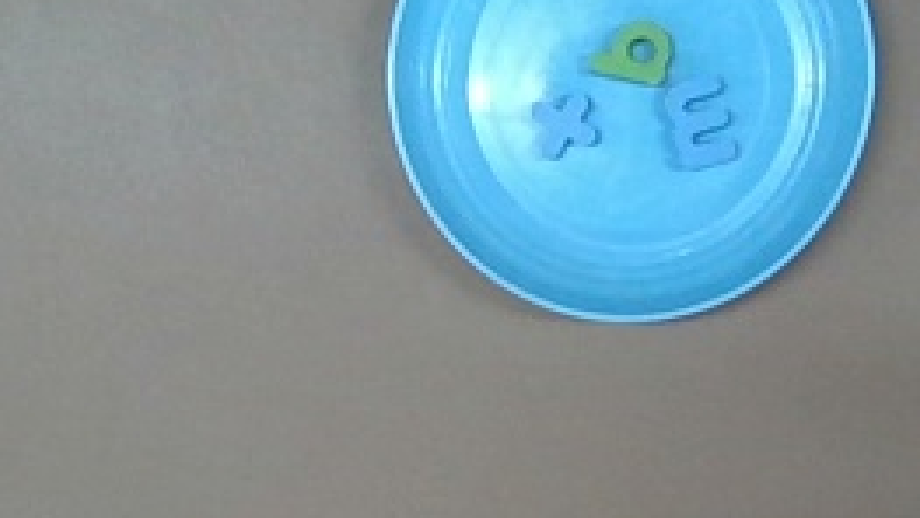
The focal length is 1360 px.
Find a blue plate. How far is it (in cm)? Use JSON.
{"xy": [627, 26], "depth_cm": 56.2}
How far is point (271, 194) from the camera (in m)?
0.588
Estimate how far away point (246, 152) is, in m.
0.586
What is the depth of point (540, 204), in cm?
57.6
